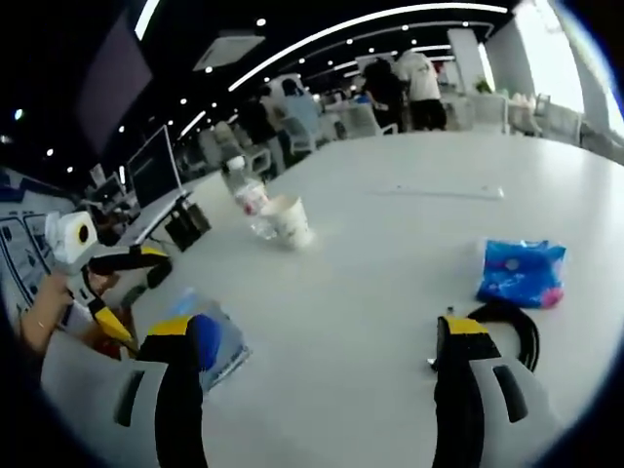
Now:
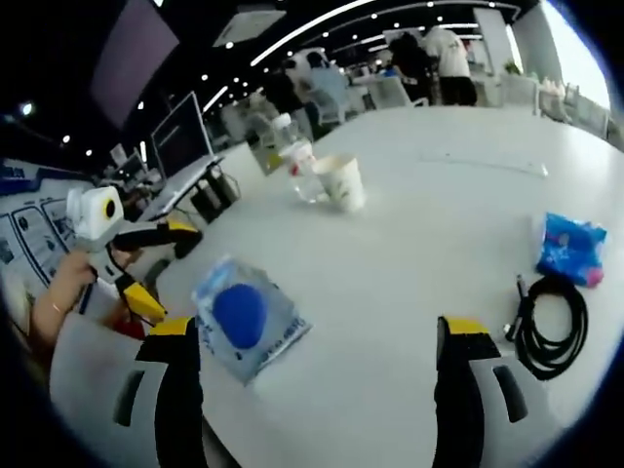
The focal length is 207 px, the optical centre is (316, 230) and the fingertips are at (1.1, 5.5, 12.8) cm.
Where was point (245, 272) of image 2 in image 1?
[205, 304]
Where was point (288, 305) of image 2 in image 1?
[236, 334]
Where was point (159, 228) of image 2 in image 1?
[132, 252]
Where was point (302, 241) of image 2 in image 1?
[254, 277]
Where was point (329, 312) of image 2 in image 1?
[269, 341]
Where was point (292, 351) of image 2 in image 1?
[237, 372]
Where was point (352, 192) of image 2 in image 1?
[298, 231]
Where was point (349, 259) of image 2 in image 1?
[291, 294]
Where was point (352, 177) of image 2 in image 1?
[298, 218]
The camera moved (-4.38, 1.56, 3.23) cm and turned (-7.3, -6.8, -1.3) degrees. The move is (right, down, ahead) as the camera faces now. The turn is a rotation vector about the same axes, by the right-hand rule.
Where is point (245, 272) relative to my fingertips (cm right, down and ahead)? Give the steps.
Same point in image 1: (205, 304)
Lens distortion: too large to triangulate
Depth ≈ 28.2 cm
Right of the camera ≈ -10.2 cm
Down from the camera ≈ 6.1 cm
From the fingertips = (right, down, depth) − fingertips = (-10.2, 6.1, 28.2) − (1.1, 5.5, 12.8) = (-11.3, 0.6, 15.4) cm
If I closed now, would that point be between the fingertips? no
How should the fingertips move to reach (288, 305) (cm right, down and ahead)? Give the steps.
Same point in image 1: (236, 334)
Lens distortion: too large to triangulate
Depth ≈ 20.9 cm
Right of the camera ≈ -3.0 cm
Down from the camera ≈ 8.1 cm
From the fingertips = (right, down, depth) − fingertips = (-3.0, 8.1, 20.9) − (1.1, 5.5, 12.8) = (-4.1, 2.6, 8.1) cm
If I closed now, would that point be between the fingertips? no
